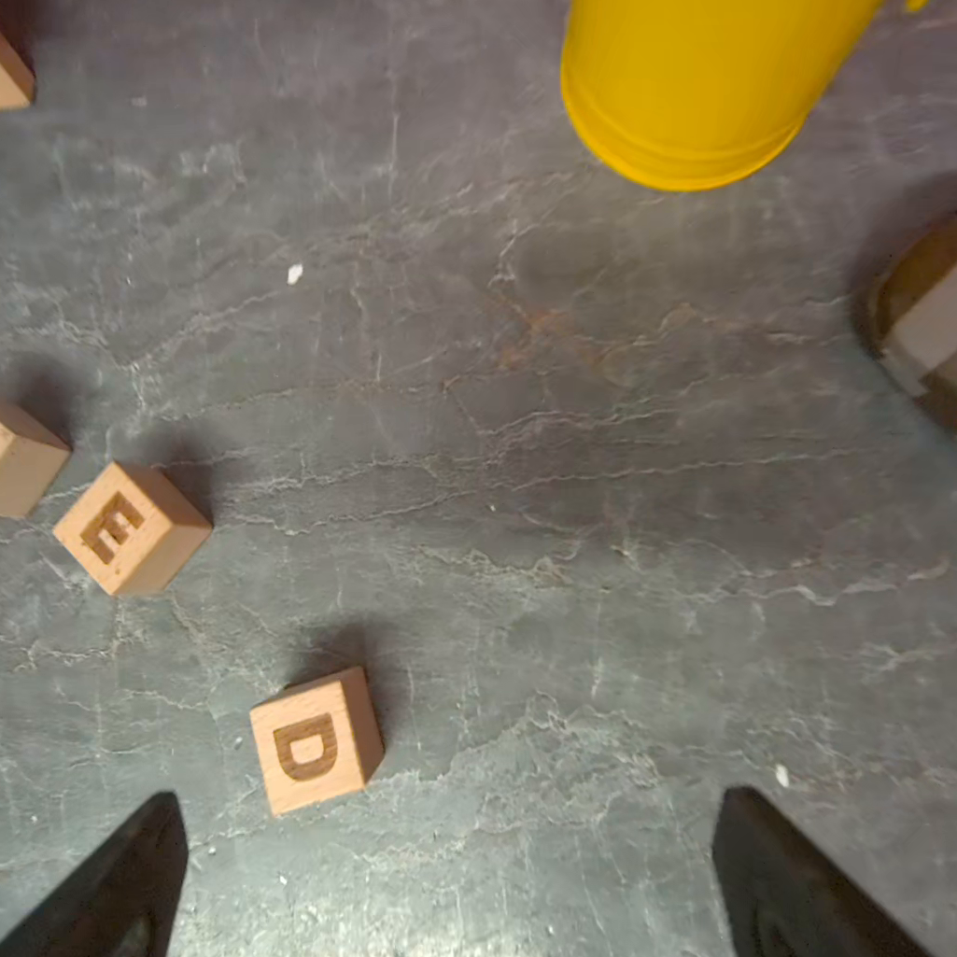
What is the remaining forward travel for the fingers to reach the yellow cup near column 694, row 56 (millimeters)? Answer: 144 mm
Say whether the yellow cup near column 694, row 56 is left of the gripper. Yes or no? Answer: no
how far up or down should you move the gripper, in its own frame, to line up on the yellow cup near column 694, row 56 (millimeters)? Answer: 107 mm up
